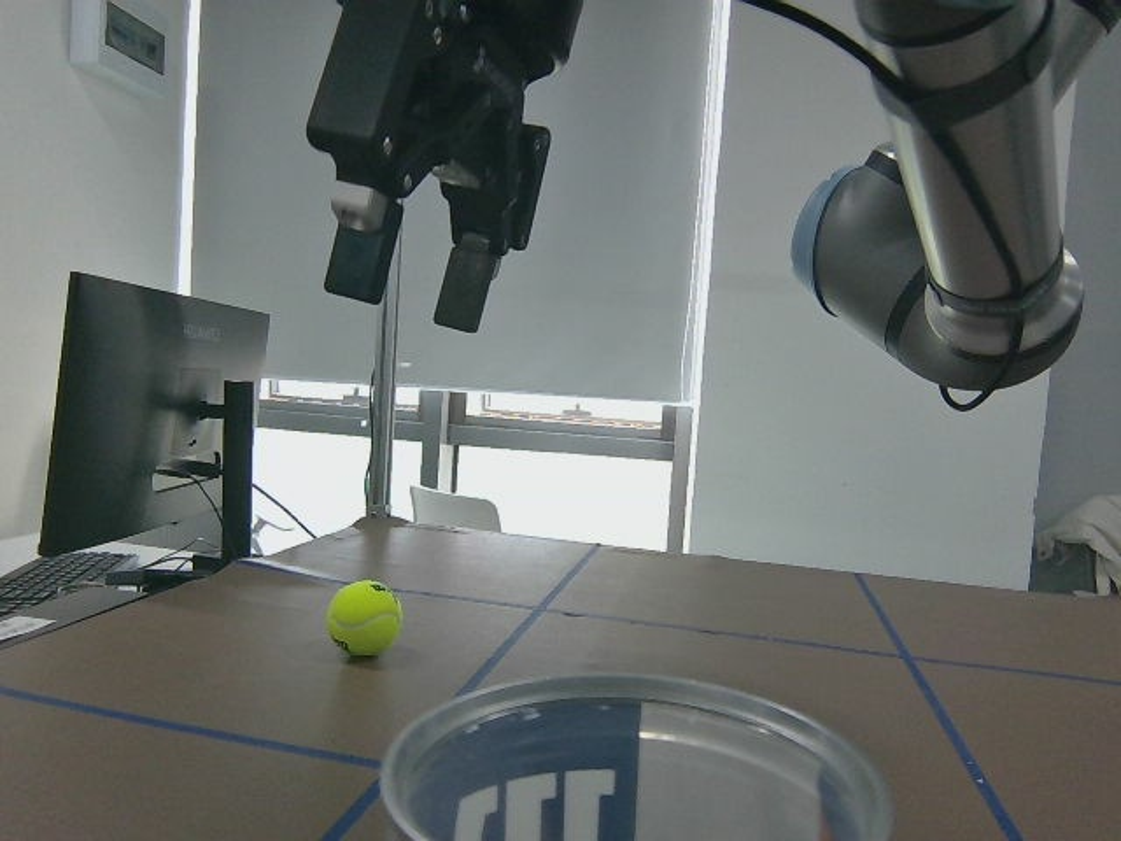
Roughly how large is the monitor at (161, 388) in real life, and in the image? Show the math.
True size ≈ 31.5 cm
Opposite edges: (145, 532), (172, 294)
Size in the image = √((172 − 145)² + (532 − 294)²) = 240 px
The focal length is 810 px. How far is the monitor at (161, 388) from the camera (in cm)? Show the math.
Distance from the camera = focal length × true size / size in the image = 810 × 31.5 / 240 = 106.3 cm
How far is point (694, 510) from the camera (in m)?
2.584
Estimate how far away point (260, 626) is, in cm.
81.1
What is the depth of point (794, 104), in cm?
244.4
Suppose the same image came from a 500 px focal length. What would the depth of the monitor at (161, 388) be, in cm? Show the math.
Distance from the camera = focal length × true size / size in the image = 500 × 31.5 / 240 = 65.6 cm
